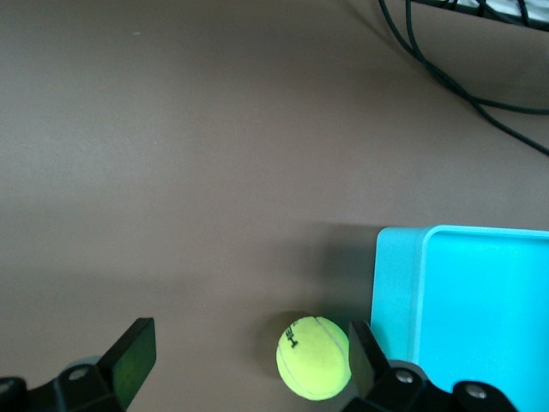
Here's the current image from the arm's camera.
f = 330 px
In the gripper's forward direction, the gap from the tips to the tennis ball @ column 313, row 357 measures 0.075 meters.
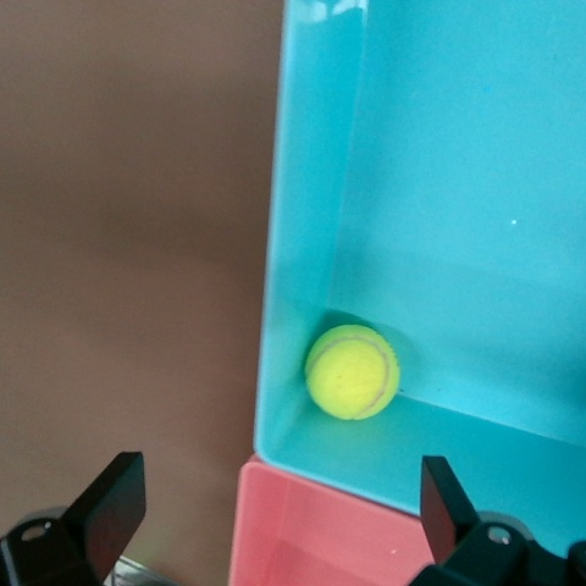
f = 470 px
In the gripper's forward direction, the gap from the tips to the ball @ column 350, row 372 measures 0.142 meters.
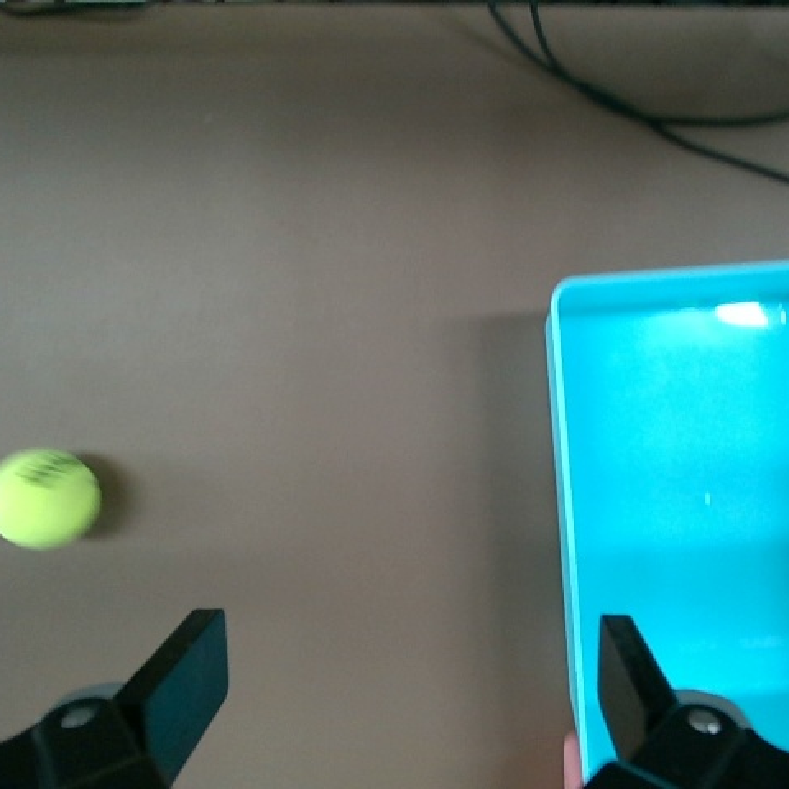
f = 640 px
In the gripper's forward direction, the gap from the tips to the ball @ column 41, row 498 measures 0.263 meters.
